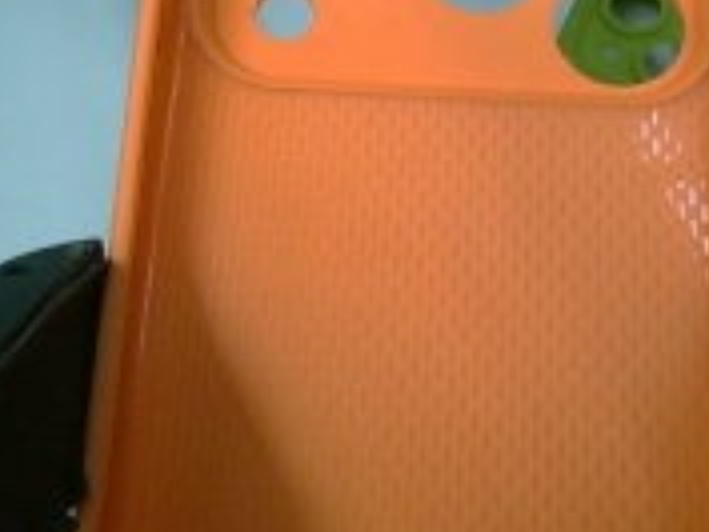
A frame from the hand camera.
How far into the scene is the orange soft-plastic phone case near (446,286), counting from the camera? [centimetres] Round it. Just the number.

9

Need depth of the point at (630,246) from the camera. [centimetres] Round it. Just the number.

9

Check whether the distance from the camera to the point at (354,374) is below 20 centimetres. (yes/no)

yes

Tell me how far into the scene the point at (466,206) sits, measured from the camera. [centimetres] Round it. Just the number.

9

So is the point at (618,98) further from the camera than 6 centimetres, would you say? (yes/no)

yes

